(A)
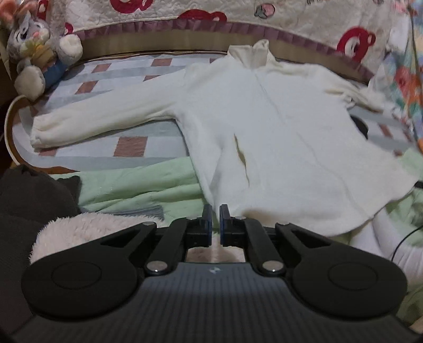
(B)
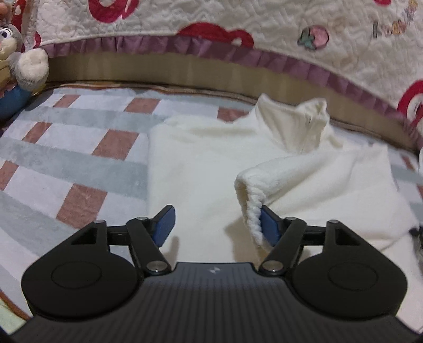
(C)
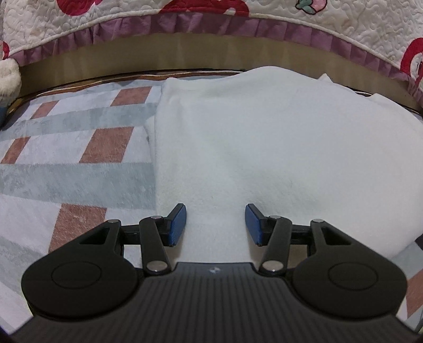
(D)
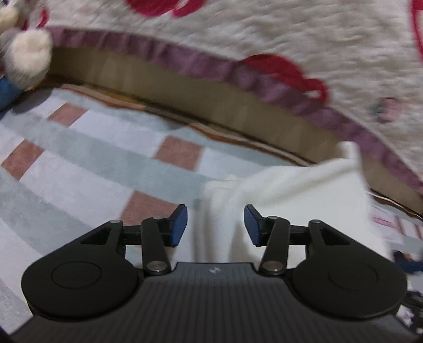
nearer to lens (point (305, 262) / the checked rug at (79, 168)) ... Point (305, 262).
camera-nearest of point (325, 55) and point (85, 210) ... Point (85, 210).
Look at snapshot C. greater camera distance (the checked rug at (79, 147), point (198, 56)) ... Point (198, 56).
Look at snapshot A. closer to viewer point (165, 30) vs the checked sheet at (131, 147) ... The checked sheet at (131, 147).
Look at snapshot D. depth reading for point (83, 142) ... 26.8 cm.
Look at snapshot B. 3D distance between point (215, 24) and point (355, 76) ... 37.6 cm.
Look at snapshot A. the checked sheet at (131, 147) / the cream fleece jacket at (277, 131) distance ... 32.1 cm.
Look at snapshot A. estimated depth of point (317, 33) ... 59.4 cm.
